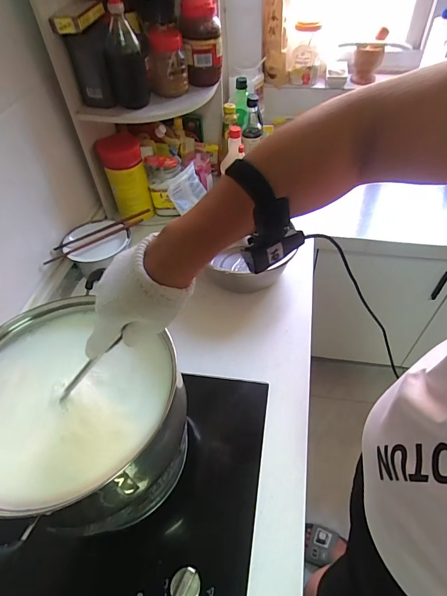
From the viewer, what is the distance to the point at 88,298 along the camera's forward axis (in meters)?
0.522

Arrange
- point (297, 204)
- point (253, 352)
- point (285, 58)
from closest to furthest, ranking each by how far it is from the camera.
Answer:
1. point (297, 204)
2. point (253, 352)
3. point (285, 58)

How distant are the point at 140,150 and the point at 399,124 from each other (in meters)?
0.743

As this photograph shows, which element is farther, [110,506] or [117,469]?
[110,506]

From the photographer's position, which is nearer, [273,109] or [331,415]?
[273,109]

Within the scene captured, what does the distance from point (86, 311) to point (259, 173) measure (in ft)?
1.113

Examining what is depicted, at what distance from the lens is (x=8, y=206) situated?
28.75 inches

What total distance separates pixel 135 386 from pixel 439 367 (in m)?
0.346

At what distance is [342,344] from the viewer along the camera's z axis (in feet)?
4.497

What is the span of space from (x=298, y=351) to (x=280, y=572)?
383 millimetres

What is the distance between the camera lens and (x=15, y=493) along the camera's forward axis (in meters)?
0.377

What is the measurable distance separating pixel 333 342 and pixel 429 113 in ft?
3.854

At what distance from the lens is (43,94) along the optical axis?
0.750 m

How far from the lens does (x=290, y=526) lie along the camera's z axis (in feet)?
1.707

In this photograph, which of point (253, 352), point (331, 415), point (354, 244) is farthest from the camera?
point (331, 415)

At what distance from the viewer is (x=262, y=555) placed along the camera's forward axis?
1.634ft

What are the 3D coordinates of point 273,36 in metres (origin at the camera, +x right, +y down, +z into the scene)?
(0.167, -0.862, 1.180)

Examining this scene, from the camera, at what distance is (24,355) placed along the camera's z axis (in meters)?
0.495

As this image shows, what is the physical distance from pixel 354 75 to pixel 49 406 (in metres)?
1.391

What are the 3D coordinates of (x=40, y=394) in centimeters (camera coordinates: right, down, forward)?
(-23.4, 12.4, 46.0)

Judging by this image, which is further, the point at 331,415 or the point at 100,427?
the point at 331,415

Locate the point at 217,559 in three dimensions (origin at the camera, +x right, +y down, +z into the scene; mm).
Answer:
(-12, 520, 678)

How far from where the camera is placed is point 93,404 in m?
0.447
